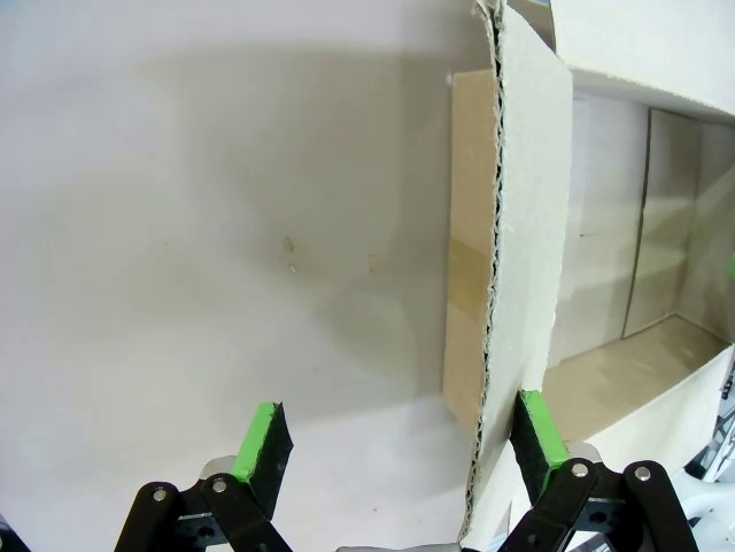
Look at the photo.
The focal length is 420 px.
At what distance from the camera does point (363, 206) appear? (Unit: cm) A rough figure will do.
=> 25
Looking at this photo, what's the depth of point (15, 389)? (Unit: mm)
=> 210
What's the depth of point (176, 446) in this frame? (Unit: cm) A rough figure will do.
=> 27
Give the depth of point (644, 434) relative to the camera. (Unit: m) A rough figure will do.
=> 0.30
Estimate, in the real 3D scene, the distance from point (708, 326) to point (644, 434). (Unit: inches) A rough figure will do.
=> 8
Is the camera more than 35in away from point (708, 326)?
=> No
